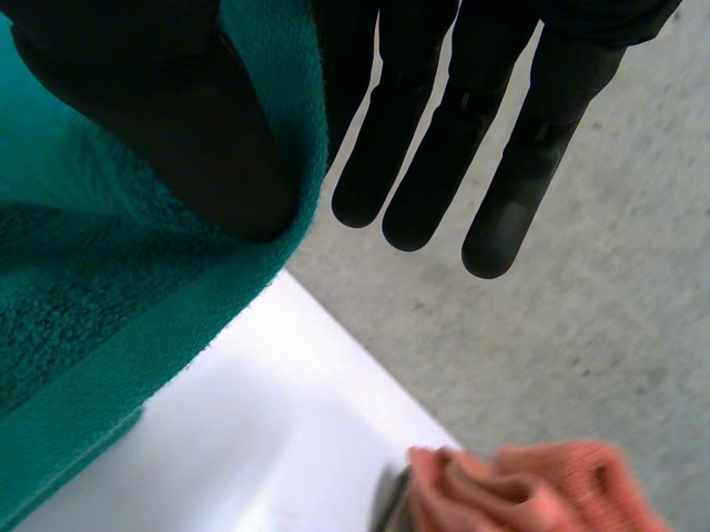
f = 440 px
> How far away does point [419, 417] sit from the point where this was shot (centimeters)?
roughly 62.1 centimeters
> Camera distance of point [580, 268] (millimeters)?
roughly 597 millimeters
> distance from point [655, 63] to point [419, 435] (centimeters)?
roughly 56.3 centimeters
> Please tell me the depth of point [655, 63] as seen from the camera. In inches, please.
roughly 21.6 inches
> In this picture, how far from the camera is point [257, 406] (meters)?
roughly 0.364 meters
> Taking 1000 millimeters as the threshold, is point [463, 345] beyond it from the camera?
no
